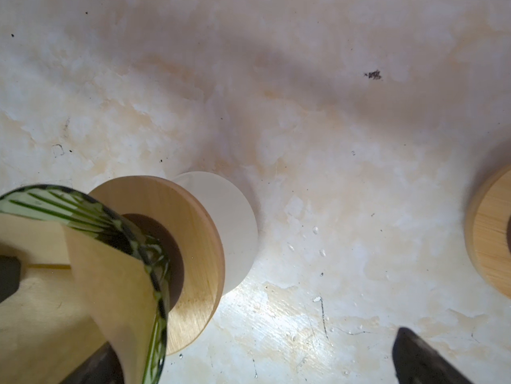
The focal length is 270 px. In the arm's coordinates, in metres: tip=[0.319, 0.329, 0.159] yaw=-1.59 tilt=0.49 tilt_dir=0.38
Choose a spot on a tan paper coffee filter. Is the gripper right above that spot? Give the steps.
Tan paper coffee filter: at (11, 338)
Spot straight below the gripper: (290, 248)
Error right in the picture: about -0.106 m
Error up in the picture: about -0.008 m
Picture right, in the arm's axes = (cos(yaw), sin(yaw)) = (cos(-1.59), sin(-1.59)) = (-0.019, -1.000)
Picture up, in the arm's axes = (-sin(yaw), cos(yaw)) = (1.000, -0.019)
Move = error right * picture right + error up * picture up = -0.106 * (-0.019, -1.000) + (-0.008) * (1.000, -0.019) = (-0.006, 0.106) m
New position = tip + move = (0.319, 0.329) + (-0.006, 0.106) = (0.313, 0.435) m
Distance to move = sqrt((-0.006)^2 + 0.106^2) = 0.106 m
Lined up (within 0.02 m)? 0.106 >= 0.02, so no
